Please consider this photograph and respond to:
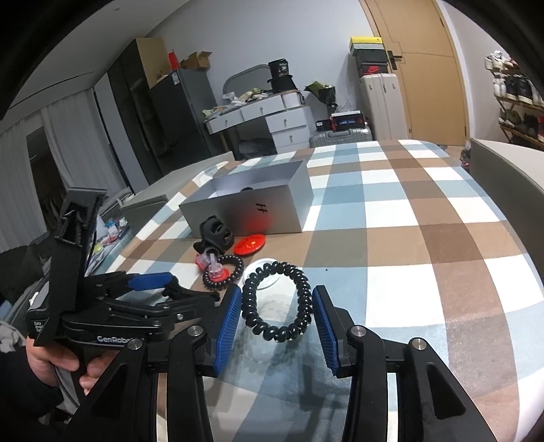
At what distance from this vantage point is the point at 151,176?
246.8 cm

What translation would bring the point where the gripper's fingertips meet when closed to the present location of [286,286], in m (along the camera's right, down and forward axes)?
(0.007, 0.010, 0.063)

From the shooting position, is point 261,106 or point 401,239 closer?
point 401,239

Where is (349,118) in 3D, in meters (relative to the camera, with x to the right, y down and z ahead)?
(0.503, -0.819, 1.233)

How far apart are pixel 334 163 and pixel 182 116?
2004 mm

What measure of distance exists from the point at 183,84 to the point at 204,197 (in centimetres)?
201.6

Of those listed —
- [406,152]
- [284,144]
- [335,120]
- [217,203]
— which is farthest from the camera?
[284,144]

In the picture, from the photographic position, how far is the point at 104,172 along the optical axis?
2.34 m

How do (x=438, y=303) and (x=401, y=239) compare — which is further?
(x=401, y=239)

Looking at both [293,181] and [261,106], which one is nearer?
[293,181]

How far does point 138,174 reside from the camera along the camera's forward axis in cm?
248.3

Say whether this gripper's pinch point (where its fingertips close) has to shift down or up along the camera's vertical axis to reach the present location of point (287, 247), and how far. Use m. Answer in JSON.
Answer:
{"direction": "up", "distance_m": 0.024}

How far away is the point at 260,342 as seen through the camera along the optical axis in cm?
14.9

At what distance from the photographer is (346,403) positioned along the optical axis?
9.2 cm

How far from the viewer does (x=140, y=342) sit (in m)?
0.06

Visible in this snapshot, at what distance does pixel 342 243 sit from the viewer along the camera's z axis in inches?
8.53

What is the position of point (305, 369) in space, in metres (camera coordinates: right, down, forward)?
(0.019, 0.091, 0.121)

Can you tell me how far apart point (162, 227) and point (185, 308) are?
357 millimetres

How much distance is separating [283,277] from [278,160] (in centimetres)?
47.1

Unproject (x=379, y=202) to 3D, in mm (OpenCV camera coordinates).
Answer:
(139, -45, 259)

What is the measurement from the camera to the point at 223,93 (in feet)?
6.32

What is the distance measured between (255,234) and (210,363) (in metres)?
0.22

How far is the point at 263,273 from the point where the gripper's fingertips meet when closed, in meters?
0.02

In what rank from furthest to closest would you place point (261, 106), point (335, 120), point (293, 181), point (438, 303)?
1. point (261, 106)
2. point (335, 120)
3. point (293, 181)
4. point (438, 303)

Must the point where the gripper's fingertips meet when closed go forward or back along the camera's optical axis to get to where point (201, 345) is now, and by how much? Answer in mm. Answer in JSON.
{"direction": "back", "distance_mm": 61}

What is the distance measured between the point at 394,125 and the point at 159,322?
5.834 feet

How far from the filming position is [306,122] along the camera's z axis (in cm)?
155.3
